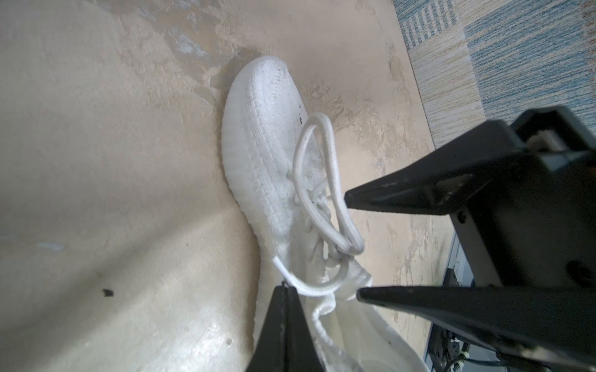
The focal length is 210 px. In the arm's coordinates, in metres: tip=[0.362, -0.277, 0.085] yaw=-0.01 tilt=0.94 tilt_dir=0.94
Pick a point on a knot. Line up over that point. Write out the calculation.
Knot: at (351, 248)
Where the gripper would land: (222, 277)
Gap right in the picture ≈ 0.031 m
Gap up in the picture ≈ 0.020 m
Picture right, in the arm's axes = (cos(yaw), sin(yaw)) = (cos(-0.01), sin(-0.01)) = (1.000, -0.010)
Picture up, in the arm's axes = (-sin(yaw), cos(yaw)) = (0.010, 1.000)
Move = gap right × picture right + gap up × picture up = 0.031 × (1.000, -0.010) + 0.020 × (0.010, 1.000) = (0.031, 0.020) m
Target = tip + move = (0.362, -0.277) + (0.031, 0.020) = (0.393, -0.257) m
Length of the move = √(0.031² + 0.020²) = 0.037 m
Lined up to begin with (within 0.02 m)? 0.037 ≥ 0.02, so no
